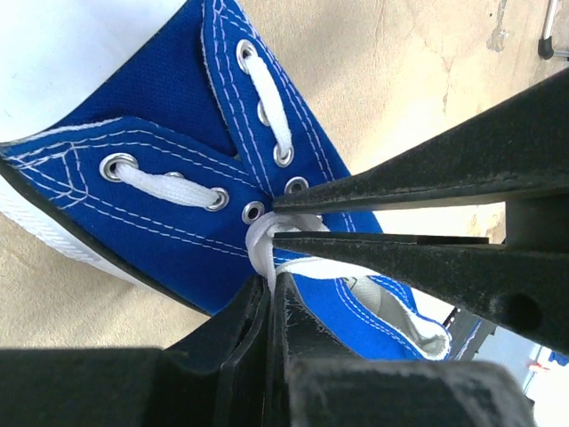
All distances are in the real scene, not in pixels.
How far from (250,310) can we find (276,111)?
2.34 inches

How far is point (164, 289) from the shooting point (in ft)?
0.432

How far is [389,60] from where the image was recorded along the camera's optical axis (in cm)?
21.9

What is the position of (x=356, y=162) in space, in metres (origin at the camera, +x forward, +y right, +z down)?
(0.226, 0.043, -0.030)

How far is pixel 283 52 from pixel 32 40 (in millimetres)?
110

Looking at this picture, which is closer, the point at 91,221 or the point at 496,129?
the point at 496,129

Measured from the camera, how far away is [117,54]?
8.8cm

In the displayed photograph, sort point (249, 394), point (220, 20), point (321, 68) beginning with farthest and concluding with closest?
point (321, 68)
point (220, 20)
point (249, 394)

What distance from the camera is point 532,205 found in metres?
0.083

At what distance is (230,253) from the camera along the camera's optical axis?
0.444 ft

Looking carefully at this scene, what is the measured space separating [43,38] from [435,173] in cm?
8.7

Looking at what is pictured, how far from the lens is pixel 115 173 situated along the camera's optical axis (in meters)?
0.100

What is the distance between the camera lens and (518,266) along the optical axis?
72mm

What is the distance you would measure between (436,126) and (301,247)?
0.652ft

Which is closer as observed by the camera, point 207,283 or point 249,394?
point 249,394

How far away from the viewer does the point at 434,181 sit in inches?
3.33

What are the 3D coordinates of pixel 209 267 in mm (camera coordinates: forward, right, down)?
(134, -26, 19)
